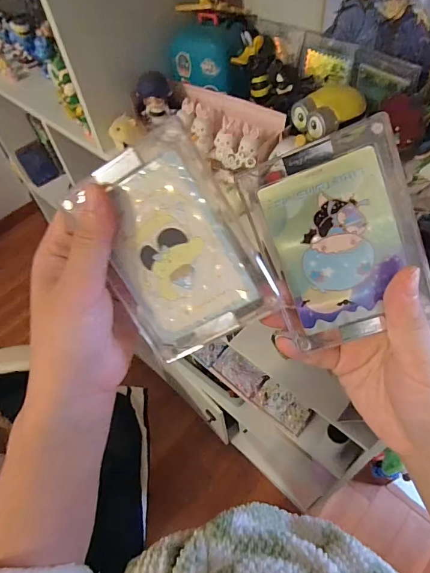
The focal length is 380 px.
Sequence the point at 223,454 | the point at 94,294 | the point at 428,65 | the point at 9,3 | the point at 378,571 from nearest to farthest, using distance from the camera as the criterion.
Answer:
the point at 94,294 < the point at 428,65 < the point at 378,571 < the point at 9,3 < the point at 223,454

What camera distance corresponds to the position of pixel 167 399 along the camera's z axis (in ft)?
5.082

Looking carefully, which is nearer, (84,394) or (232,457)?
(84,394)

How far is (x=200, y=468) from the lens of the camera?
56.96 inches

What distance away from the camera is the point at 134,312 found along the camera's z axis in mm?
217

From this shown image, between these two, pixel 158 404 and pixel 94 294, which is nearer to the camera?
pixel 94 294

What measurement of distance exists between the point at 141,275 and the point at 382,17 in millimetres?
383

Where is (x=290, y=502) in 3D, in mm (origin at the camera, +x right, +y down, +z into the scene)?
(261, 746, 1279)

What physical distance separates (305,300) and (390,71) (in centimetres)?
30.8

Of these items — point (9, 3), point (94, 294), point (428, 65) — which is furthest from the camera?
point (9, 3)

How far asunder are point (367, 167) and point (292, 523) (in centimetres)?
55.5

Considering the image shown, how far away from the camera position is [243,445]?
133.8 cm

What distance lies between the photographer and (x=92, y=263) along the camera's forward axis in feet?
0.630

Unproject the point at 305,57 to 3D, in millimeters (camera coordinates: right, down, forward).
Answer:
(109, -275, 460)

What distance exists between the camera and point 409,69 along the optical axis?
1.209 ft

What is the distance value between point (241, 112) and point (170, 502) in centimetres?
144.1

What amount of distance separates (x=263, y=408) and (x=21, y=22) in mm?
871

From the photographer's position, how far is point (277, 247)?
20.8 centimetres

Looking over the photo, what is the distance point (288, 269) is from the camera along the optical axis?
8.28 inches

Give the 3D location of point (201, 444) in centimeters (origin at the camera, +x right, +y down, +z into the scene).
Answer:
(-5.4, 62.4, 147.2)

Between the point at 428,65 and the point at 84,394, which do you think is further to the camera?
the point at 428,65

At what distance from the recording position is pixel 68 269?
0.191 metres

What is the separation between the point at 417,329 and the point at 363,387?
0.065 meters
